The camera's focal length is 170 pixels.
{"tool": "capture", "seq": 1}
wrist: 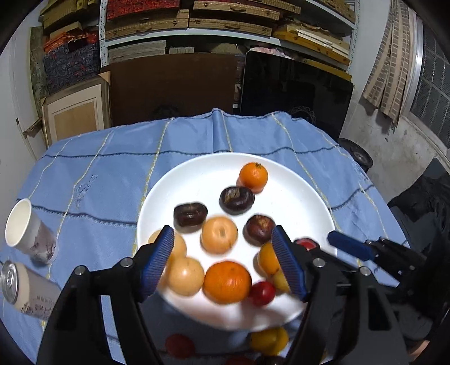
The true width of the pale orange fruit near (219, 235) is 41 mm.
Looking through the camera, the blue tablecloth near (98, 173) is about 273 mm away.
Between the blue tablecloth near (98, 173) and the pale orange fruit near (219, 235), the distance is 265 mm.
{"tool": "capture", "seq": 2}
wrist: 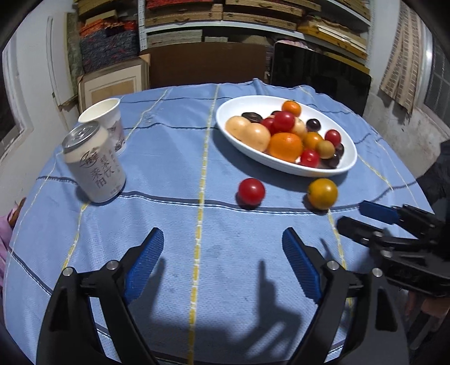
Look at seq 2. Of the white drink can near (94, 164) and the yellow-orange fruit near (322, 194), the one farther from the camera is the yellow-orange fruit.
